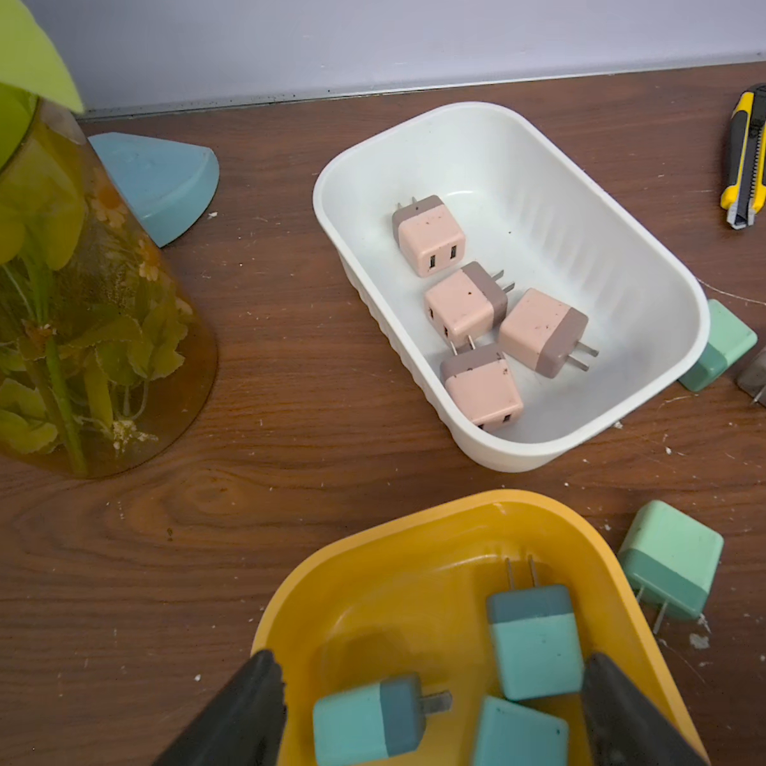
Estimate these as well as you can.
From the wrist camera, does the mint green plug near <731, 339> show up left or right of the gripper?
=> right
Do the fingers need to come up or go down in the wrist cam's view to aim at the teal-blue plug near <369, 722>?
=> down
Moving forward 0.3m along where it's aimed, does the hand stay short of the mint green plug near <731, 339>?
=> no
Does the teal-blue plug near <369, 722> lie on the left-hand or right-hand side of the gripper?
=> left
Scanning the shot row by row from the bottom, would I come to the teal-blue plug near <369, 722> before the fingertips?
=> yes
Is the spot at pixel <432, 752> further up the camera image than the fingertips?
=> no
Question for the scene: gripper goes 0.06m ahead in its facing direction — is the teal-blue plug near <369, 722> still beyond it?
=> no
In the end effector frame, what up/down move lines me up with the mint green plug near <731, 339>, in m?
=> up 0.005m
